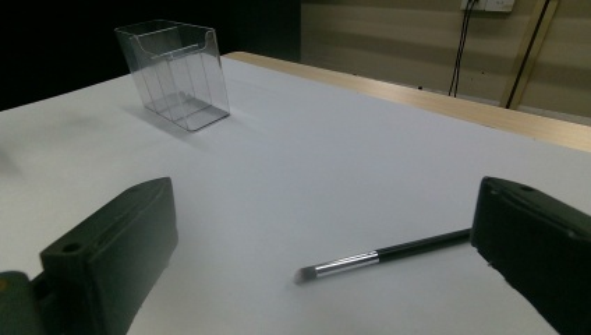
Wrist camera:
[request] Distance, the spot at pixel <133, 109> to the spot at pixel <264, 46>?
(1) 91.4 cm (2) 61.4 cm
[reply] 1
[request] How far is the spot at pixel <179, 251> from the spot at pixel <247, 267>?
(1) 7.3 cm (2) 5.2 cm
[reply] 2
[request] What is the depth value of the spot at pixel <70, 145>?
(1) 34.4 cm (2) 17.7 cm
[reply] 1
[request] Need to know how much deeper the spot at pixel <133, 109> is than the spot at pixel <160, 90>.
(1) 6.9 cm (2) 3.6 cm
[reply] 1
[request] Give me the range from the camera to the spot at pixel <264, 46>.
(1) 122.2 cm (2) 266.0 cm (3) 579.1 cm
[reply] 1
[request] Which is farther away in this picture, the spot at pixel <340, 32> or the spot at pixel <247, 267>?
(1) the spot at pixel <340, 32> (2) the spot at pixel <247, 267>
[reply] 1
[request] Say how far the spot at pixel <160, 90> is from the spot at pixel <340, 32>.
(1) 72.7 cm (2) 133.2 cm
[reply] 2
